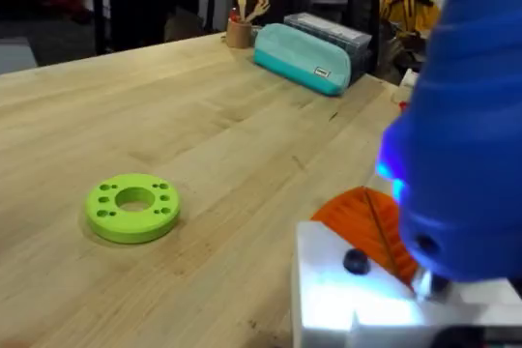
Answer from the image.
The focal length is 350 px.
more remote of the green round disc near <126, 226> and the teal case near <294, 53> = teal case
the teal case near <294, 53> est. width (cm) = 9.4
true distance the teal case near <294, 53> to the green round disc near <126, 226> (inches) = 20.2
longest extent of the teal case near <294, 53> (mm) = 209
